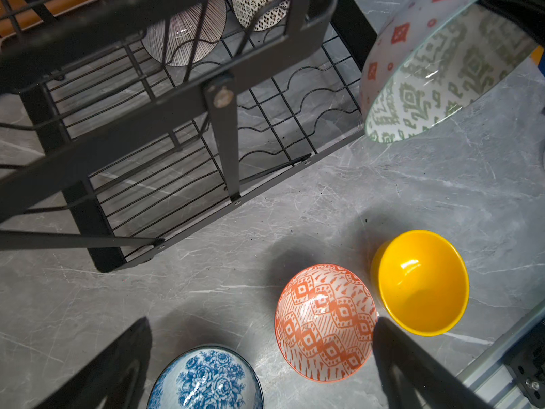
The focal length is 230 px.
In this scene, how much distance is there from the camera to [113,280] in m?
0.289

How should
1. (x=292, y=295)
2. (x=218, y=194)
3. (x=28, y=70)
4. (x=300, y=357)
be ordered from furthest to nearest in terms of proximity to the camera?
(x=218, y=194) > (x=292, y=295) > (x=300, y=357) > (x=28, y=70)

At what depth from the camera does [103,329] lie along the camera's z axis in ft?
0.922

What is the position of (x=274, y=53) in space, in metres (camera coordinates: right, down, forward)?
(0.000, -0.050, 0.080)

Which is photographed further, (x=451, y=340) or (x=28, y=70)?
(x=451, y=340)

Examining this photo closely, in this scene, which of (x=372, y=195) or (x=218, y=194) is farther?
(x=372, y=195)

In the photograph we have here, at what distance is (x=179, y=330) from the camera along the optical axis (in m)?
0.292

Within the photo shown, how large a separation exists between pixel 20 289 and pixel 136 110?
363 mm

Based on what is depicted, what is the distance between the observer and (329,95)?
35.3cm

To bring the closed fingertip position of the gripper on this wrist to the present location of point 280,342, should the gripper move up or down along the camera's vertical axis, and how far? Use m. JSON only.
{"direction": "down", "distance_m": 0.091}

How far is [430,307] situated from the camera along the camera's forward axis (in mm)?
299

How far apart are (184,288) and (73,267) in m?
0.142

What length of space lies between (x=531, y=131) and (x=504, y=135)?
48 mm

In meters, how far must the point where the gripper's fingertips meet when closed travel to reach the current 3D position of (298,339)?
0.223

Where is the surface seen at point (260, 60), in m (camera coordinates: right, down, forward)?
(-0.004, -0.047, 0.079)

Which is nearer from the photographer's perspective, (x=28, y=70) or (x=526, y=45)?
(x=28, y=70)

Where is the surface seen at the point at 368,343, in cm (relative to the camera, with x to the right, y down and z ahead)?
(10.7, 14.5, 26.3)

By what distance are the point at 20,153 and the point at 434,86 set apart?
48.9cm

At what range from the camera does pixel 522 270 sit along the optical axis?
0.355 m

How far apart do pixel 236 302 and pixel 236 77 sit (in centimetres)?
27.9

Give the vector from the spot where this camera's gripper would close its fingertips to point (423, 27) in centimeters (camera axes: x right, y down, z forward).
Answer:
(8.6, -13.8, 2.9)

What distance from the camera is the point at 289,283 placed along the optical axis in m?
0.259

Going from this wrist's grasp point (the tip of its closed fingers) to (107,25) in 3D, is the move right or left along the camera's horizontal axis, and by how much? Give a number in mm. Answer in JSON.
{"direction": "left", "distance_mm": 41}

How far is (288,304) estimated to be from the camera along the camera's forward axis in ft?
0.962

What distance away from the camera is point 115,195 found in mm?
300

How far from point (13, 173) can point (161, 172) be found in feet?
0.853

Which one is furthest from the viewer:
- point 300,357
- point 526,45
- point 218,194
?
point 218,194
